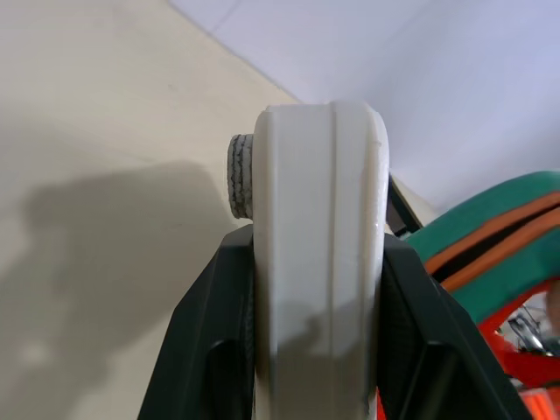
Input: Can you tell if the spot at pixel (307, 266) is more than 40 mm away from the camera?
Output: Yes.
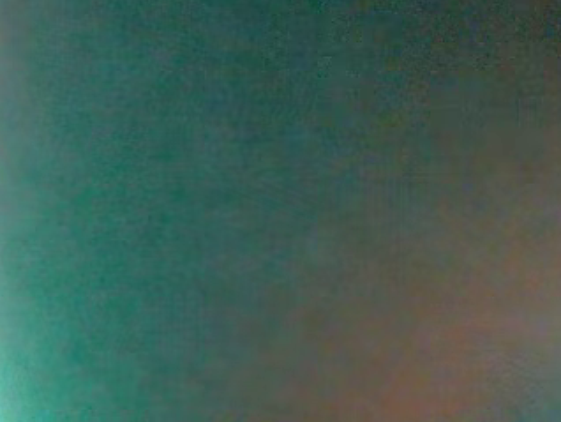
Input: Can you tell if the spot at pixel (378, 387) is more than 100 mm away from the camera?
Output: No.
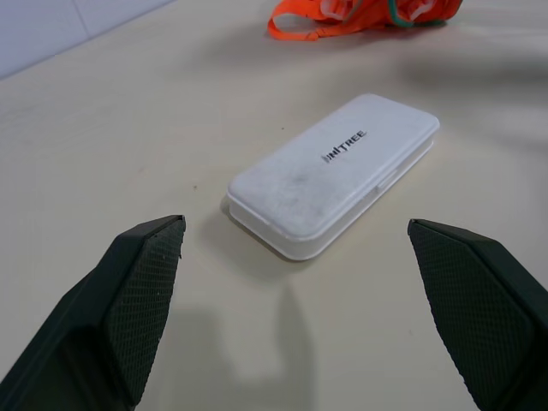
Input: Can you tell if the spot at pixel (401, 137) is more than 430 mm away from the camera?
Output: No.
